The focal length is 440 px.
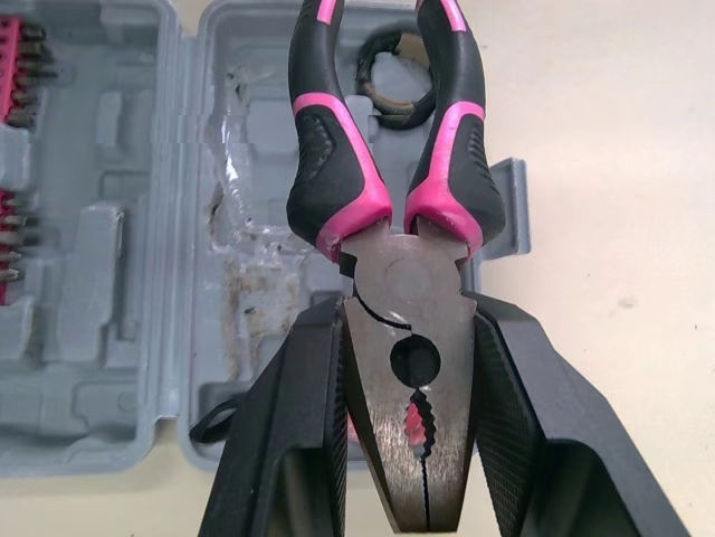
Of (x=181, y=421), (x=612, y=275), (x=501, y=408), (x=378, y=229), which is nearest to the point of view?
(x=501, y=408)

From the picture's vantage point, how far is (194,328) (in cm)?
17.5

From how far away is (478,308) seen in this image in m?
0.085

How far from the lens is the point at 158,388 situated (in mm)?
172

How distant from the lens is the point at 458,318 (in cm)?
8.6

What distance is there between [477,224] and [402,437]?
0.046m

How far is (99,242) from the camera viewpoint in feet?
0.582

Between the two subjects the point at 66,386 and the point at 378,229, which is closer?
the point at 378,229

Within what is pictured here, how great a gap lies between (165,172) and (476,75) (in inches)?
5.12

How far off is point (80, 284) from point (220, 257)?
5.6 cm

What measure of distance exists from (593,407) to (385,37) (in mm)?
193

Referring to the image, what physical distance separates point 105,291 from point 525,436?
0.560 feet

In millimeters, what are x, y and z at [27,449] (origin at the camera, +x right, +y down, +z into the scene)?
(-128, 69, 167)

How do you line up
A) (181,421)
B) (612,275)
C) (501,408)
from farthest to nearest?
1. (612,275)
2. (181,421)
3. (501,408)

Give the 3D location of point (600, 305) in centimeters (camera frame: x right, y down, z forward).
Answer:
(12.1, 1.8, 21.9)

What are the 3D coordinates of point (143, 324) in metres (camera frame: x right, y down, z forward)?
(-0.087, 0.022, 0.174)

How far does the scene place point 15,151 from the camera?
18.0 cm

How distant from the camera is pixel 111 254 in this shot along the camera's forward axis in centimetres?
17.7

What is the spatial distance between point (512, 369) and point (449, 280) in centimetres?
2.6

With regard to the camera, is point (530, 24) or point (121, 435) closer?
point (121, 435)

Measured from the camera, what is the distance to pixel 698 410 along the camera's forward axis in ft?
0.700

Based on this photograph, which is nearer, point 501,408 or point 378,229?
point 501,408

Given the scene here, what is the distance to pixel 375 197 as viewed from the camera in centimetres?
9.2
